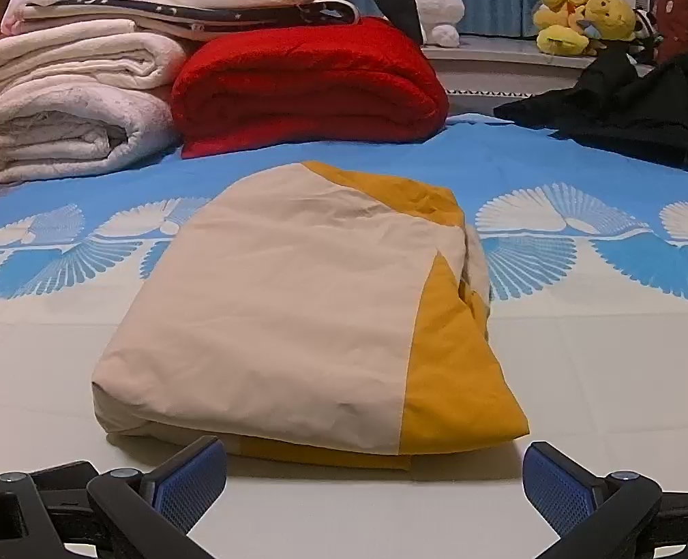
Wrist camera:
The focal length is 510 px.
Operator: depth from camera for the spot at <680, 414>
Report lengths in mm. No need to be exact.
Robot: ~347 millimeters
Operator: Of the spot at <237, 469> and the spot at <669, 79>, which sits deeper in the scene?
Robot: the spot at <669, 79>
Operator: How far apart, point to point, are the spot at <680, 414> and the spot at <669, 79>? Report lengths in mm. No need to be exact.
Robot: ~938 millimeters
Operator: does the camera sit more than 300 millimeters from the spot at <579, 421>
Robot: yep
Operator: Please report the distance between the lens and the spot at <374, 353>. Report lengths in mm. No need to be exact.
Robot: ~353 millimeters
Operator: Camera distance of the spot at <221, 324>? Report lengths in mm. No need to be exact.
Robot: ~372 millimeters
